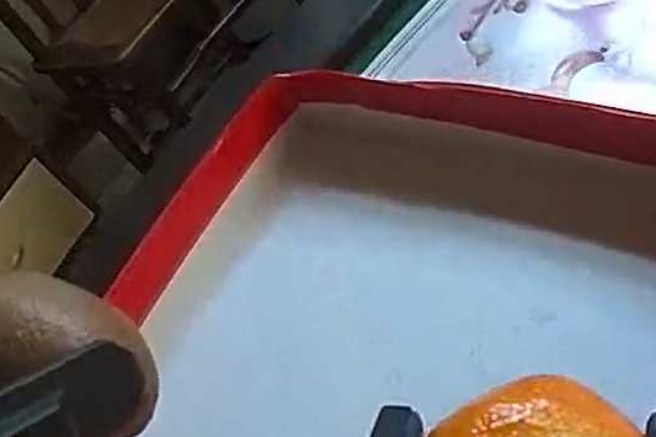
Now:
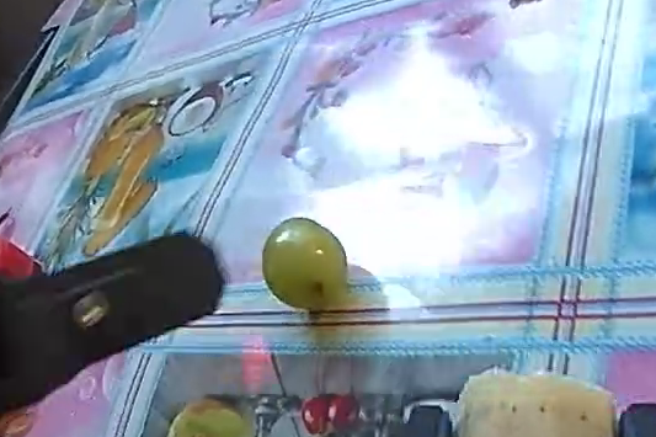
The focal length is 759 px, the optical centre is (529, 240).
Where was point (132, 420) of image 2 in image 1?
out of view
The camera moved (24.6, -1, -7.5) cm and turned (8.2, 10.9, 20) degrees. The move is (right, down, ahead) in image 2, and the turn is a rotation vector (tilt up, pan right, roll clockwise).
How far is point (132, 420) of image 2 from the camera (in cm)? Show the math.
In image 1: out of view, so can't triangulate
Depth by eye ≈ 21.1 cm
